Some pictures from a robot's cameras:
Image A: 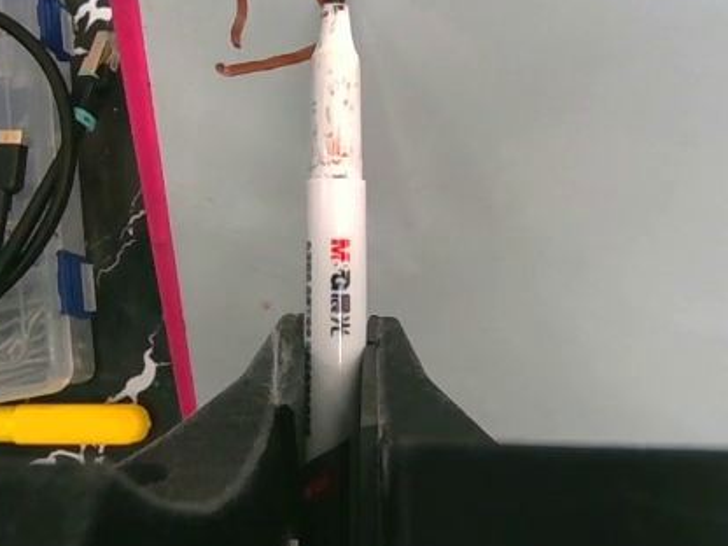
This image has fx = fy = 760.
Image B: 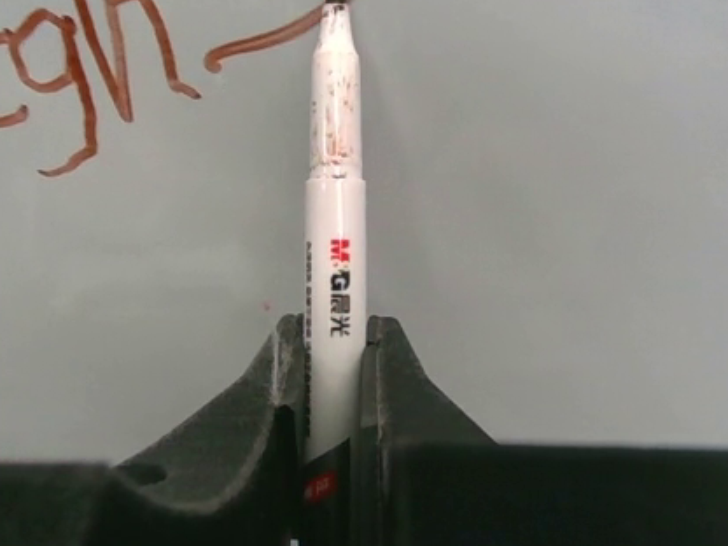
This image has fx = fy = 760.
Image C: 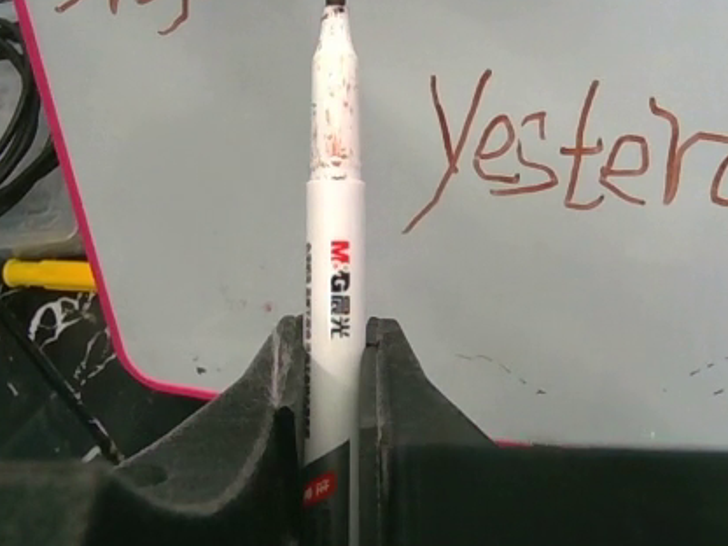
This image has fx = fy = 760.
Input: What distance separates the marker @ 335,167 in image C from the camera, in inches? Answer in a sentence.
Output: The camera sees the marker @ 335,167 in image C at a depth of 4.7 inches.
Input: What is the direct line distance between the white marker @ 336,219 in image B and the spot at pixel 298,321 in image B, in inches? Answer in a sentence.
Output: The distance of the white marker @ 336,219 in image B from the spot at pixel 298,321 in image B is about 1.0 inches.
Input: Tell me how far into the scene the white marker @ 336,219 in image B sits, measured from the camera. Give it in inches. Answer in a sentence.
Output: Seen from the camera, the white marker @ 336,219 in image B lies at a depth of 4.7 inches.
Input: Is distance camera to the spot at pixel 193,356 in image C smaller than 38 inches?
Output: Yes.
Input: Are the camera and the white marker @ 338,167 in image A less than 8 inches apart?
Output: Yes.
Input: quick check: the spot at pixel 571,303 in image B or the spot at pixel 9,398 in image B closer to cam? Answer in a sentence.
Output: Comparing the spot at pixel 571,303 in image B with the spot at pixel 9,398 in image B, the nearer to the camera is the spot at pixel 571,303 in image B.
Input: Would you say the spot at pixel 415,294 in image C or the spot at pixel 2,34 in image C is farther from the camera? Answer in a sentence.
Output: Between the spot at pixel 415,294 in image C and the spot at pixel 2,34 in image C, the object deeper in the scene is the spot at pixel 2,34 in image C.
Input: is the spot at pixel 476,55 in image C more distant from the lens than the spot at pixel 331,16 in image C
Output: Yes.
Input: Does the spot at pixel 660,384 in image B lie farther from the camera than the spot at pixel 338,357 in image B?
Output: Yes.
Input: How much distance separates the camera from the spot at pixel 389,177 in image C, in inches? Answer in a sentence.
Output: From where the picture was taken, the spot at pixel 389,177 in image C is about 12.3 inches away.
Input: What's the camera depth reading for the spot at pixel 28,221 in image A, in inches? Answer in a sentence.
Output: From where the picture was taken, the spot at pixel 28,221 in image A is about 11.6 inches away.
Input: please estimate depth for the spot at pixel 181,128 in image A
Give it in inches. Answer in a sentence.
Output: The spot at pixel 181,128 in image A lies at roughly 5.9 inches from the camera.
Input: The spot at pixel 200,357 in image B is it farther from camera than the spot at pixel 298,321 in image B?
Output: Yes.
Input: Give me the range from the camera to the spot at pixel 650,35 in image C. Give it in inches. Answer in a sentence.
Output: The depth at the spot at pixel 650,35 in image C is 9.9 inches.
